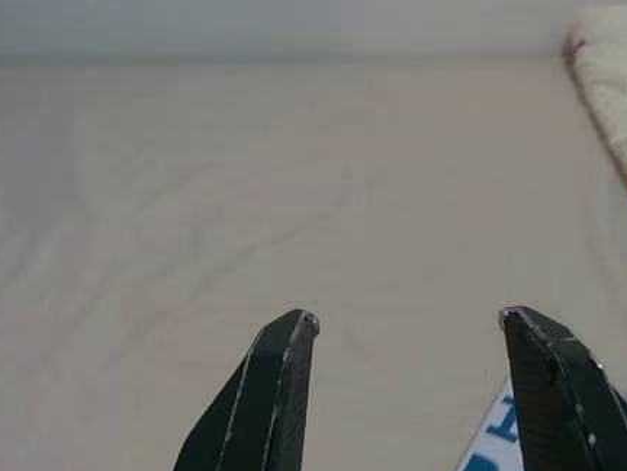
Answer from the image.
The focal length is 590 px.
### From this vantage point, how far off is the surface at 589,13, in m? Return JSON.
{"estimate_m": 0.857}

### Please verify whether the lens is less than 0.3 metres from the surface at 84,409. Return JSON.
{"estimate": false}

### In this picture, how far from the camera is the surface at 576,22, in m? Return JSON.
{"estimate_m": 0.868}

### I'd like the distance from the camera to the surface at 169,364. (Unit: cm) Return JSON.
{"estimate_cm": 54.8}

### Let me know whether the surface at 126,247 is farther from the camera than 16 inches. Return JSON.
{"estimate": true}

